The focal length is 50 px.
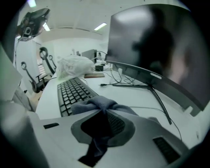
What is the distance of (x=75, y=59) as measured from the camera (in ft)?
1.053

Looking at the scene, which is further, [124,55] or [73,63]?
[73,63]

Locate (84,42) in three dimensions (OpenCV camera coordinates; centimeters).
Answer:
(-166.3, -350.9, 323.0)

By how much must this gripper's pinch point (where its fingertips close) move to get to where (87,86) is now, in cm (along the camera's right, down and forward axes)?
(-6.7, -4.4, 10.1)

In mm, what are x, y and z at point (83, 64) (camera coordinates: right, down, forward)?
(-158, -150, 336)

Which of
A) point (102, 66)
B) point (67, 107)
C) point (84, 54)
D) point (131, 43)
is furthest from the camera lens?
point (84, 54)

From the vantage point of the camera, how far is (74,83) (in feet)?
0.733

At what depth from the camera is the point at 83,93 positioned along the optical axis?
0.558ft

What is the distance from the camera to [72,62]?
0.306m

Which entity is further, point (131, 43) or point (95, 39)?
point (95, 39)

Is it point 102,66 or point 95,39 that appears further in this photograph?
point 95,39

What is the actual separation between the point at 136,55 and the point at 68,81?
0.368 metres

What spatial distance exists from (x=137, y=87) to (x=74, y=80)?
345 millimetres

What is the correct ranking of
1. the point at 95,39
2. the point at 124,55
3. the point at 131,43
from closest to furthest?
1. the point at 131,43
2. the point at 124,55
3. the point at 95,39

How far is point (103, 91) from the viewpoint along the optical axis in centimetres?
22.5

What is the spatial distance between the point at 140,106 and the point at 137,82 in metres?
0.193

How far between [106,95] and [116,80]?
6.17 inches

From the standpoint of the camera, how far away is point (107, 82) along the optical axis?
29.5 centimetres

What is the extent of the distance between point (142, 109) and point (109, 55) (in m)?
0.330

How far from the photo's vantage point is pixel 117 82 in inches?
11.71

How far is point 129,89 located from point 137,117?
193 mm

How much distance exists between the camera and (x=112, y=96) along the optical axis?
19.8 centimetres

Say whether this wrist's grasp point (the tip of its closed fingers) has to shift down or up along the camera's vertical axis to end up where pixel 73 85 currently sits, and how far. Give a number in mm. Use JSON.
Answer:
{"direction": "up", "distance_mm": 51}

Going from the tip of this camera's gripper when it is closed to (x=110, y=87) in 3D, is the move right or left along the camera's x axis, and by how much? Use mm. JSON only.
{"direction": "right", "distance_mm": 33}

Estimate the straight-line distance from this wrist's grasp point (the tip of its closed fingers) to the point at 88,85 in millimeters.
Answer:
180

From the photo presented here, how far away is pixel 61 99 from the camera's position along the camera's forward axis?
0.138 meters

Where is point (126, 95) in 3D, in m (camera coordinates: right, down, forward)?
(0.096, 0.047, 0.200)
